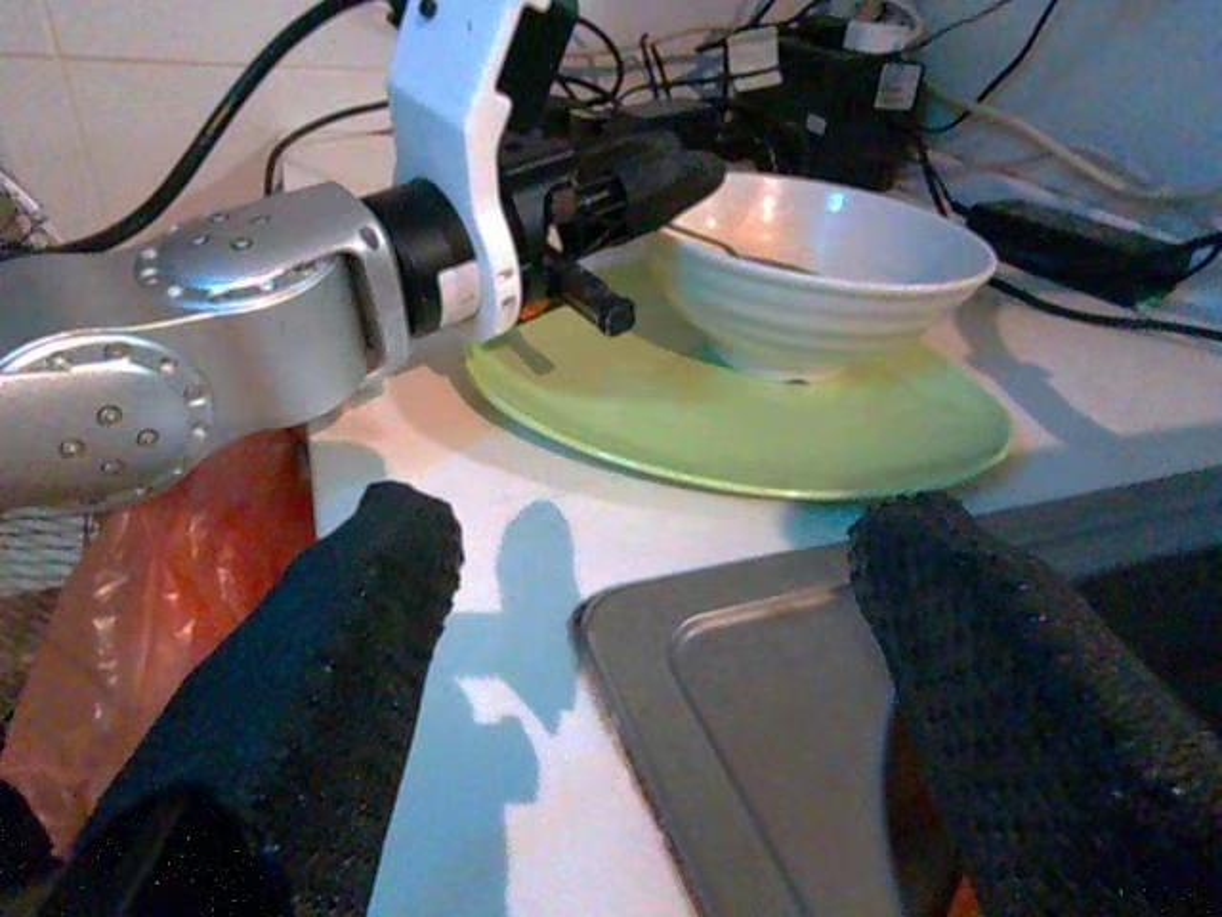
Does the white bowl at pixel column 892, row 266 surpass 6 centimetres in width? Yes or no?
Yes.
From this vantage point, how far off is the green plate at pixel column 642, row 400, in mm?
321 millimetres.
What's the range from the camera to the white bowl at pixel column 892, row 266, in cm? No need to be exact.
36 centimetres.
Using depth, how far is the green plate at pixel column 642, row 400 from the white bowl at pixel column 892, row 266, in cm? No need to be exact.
14 centimetres.
